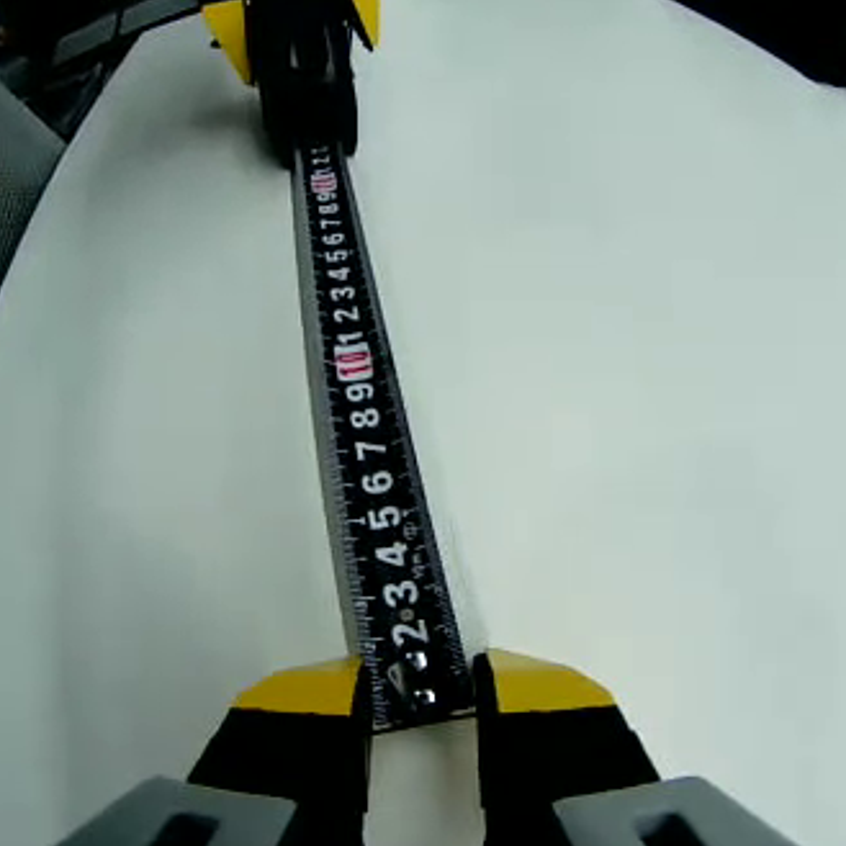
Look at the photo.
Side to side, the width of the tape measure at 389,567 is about 25 mm.
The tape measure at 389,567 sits 131 mm from the camera.
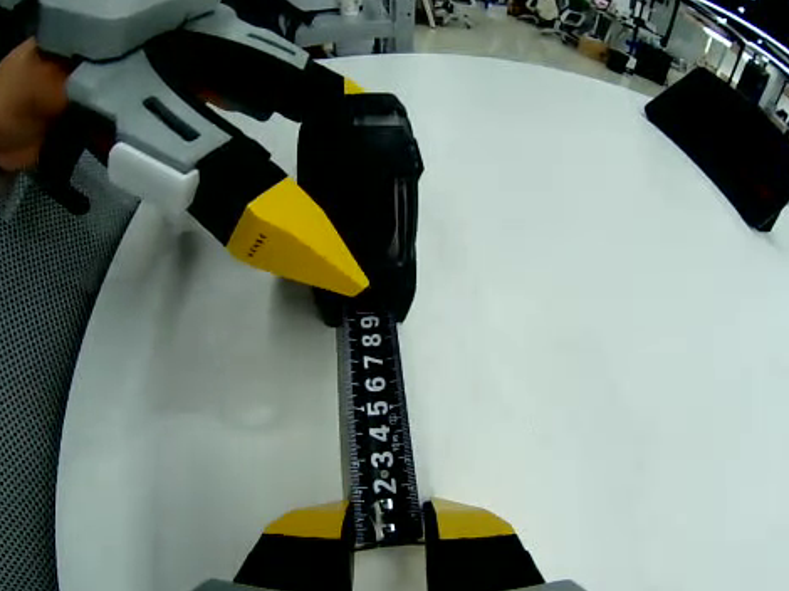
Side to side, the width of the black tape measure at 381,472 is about 23 mm.
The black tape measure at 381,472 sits 118 mm from the camera.
